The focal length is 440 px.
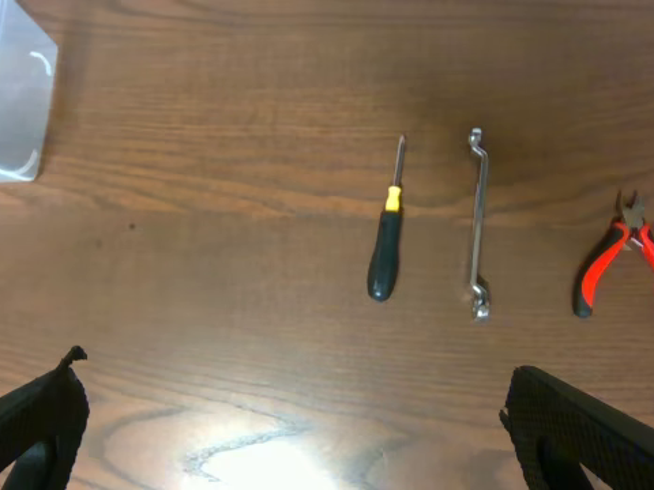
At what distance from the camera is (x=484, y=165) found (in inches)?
15.45

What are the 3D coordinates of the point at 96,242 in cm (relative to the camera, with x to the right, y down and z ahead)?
(-22.9, -0.2, 42.1)

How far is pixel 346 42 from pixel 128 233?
11.14 inches

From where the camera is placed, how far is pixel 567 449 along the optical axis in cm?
7.9

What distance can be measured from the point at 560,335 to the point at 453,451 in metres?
0.126

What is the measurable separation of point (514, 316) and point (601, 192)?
127 millimetres

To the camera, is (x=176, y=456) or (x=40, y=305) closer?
(x=176, y=456)

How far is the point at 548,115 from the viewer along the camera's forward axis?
1.307 feet

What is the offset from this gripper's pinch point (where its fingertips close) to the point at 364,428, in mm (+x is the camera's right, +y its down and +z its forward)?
(38, 117, 273)

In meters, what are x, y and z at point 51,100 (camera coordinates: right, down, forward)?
(-0.300, -0.158, 0.454)

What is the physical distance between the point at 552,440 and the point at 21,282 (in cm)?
48.8

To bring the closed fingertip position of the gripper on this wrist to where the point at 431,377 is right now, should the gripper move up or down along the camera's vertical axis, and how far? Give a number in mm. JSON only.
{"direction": "down", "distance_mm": 74}

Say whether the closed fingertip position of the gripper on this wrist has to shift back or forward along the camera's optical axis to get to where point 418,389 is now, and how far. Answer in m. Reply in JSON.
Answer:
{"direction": "forward", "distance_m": 0.274}

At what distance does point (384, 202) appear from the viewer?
39.9 cm

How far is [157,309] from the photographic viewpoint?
1.321ft

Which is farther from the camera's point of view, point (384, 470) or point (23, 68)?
point (23, 68)

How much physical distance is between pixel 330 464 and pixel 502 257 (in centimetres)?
22.3

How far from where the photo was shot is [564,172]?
0.388m

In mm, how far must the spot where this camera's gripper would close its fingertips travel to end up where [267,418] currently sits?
308

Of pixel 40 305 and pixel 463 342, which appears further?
pixel 40 305

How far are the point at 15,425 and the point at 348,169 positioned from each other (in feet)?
1.184

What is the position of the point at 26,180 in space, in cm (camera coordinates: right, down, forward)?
(-31.5, -6.8, 43.7)

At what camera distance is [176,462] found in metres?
0.378

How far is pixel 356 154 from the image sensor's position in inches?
16.13

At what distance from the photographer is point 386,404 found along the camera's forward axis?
0.369 meters
